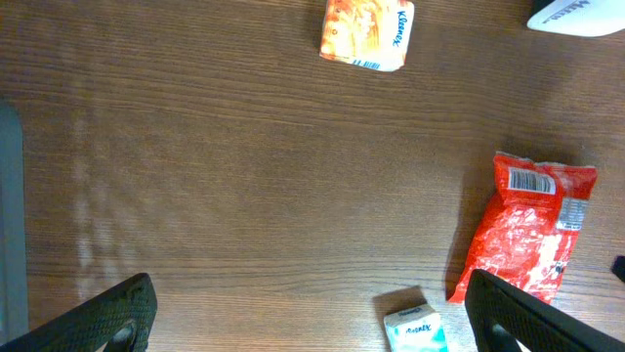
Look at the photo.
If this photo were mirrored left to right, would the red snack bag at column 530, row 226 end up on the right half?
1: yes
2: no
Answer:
2: no
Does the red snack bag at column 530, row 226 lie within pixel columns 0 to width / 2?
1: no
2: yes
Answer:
1: no
